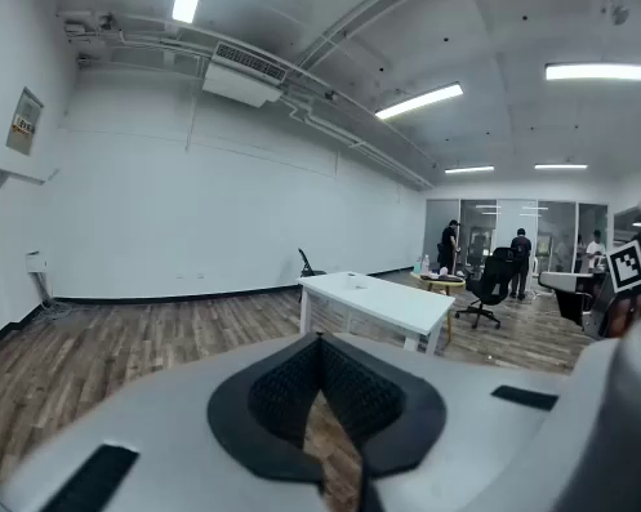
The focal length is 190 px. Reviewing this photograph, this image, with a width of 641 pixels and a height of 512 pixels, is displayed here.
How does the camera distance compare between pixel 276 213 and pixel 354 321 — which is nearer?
pixel 354 321

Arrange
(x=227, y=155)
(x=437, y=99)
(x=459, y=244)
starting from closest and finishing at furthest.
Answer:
(x=437, y=99), (x=227, y=155), (x=459, y=244)

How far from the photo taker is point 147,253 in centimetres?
195.7

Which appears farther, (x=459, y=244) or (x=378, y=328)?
(x=459, y=244)

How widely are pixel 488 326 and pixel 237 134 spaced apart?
174.00 inches

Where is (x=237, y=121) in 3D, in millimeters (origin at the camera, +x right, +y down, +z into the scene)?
(-1203, -1925, 2320)

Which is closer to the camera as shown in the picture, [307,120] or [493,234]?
[307,120]

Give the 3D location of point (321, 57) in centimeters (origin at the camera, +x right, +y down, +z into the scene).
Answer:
(2.2, -254.6, 179.5)

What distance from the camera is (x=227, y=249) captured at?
261.4 cm

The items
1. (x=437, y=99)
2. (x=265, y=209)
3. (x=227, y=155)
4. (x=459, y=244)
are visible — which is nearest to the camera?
(x=437, y=99)

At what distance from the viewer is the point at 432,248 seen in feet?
18.510

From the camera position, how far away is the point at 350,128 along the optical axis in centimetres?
336.9

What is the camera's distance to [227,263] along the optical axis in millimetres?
2643

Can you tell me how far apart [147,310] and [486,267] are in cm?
413.1

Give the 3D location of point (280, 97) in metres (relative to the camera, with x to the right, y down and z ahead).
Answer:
(-0.537, -2.109, 2.098)

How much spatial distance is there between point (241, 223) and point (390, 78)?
10.765 ft

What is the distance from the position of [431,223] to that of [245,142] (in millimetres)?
5627

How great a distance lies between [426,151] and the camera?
472.5cm

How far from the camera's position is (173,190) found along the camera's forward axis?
202.2cm

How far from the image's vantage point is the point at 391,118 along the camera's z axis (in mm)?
3492

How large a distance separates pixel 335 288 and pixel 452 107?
4.158m

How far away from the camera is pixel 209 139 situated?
215.0cm

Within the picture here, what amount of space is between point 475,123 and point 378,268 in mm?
4145
